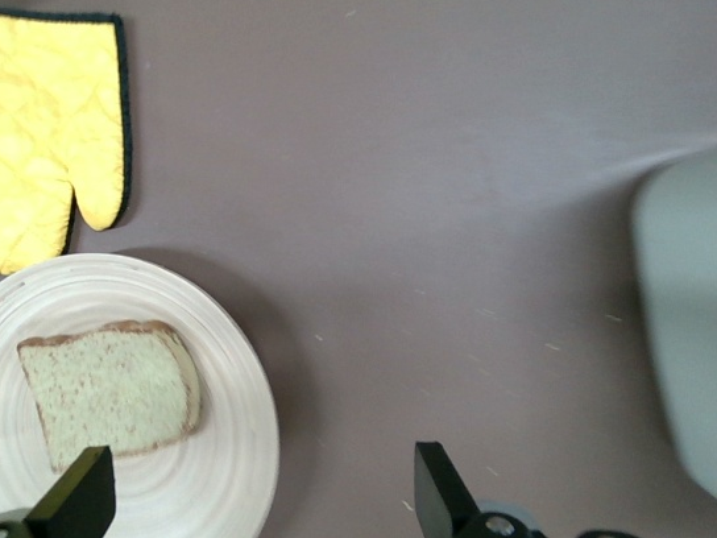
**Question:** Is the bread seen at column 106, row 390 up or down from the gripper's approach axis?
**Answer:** down

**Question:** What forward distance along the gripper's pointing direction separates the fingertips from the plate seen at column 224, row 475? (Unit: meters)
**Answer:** 0.239 meters

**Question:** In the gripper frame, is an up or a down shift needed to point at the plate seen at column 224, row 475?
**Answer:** down

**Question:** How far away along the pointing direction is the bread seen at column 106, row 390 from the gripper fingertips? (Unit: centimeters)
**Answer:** 24.6 centimeters

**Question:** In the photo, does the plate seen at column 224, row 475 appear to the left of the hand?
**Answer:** yes

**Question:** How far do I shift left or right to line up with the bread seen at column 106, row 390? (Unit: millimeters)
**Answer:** 144 millimeters left

